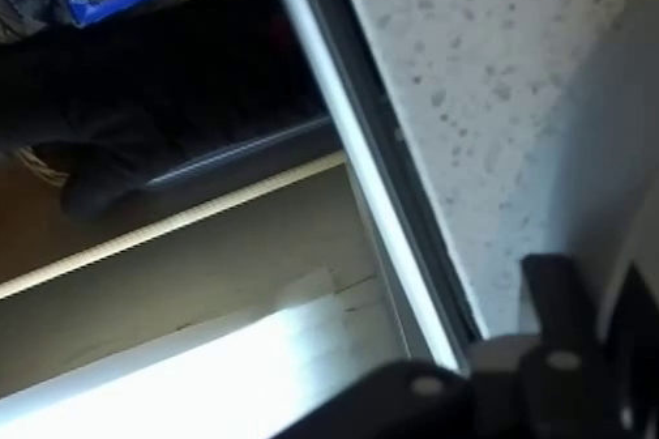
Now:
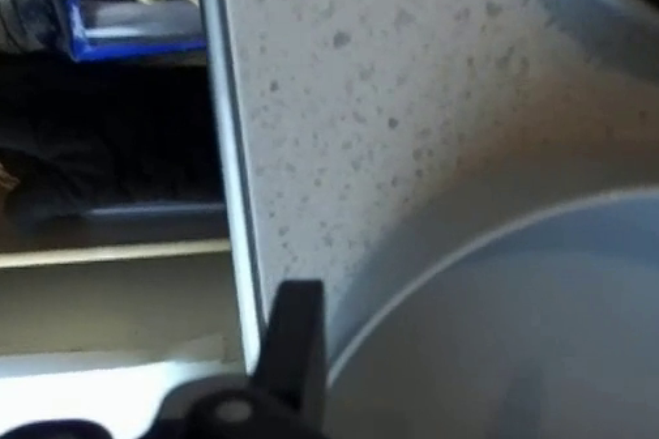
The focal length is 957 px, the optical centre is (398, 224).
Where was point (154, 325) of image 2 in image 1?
[255, 277]
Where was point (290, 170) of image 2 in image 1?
[427, 7]
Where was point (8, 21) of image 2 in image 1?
out of view
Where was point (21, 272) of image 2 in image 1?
[102, 267]
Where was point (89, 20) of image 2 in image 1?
out of view
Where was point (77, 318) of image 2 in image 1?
[174, 295]
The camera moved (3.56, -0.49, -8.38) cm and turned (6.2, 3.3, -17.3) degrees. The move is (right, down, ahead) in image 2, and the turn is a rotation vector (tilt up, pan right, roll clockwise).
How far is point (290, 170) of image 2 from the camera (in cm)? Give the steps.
In image 1: (427, 7)
Lens distortion: small
Corrected for the turn = (427, 7) rotated by (-6.2, -3.3, 17.3) degrees = (419, 122)
Parallax in x = 419 - 290 = 129 px
Pixels from centre = 419 - 398 = 21 px
Depth = (focal length × move right - pixels from centre × move ahead) / parallax = (957 × 3.56 - 21 × (-8.38)) / 129 = (3406.92 - (-175.98)) / 129 = 3582.9 / 129 = 27.8 cm
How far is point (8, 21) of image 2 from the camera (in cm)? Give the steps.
In image 1: out of view, so can't triangulate
Estimated depth ≈ 91.2 cm
